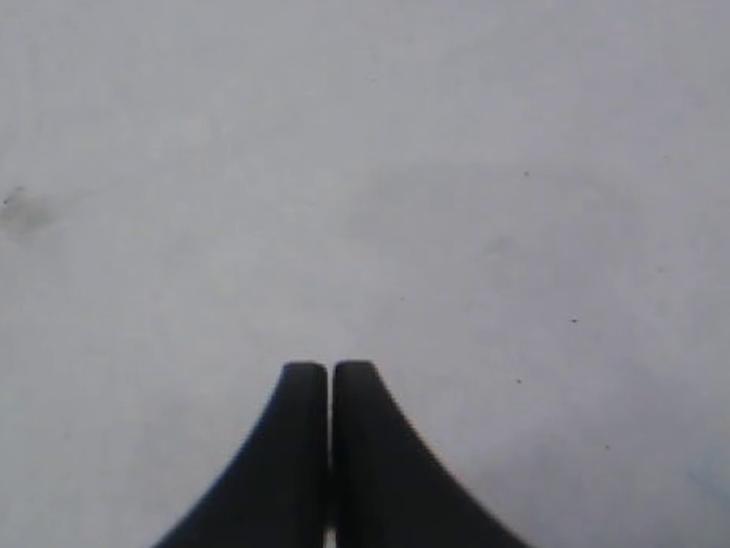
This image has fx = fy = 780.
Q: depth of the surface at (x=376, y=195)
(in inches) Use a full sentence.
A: Along the camera's viewing axis, the surface at (x=376, y=195) is 10.4 inches out.
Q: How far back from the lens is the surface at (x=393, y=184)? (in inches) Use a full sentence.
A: The surface at (x=393, y=184) appears at a camera distance of 10.5 inches.
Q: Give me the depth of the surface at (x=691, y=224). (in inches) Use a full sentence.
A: The depth of the surface at (x=691, y=224) is 9.9 inches.
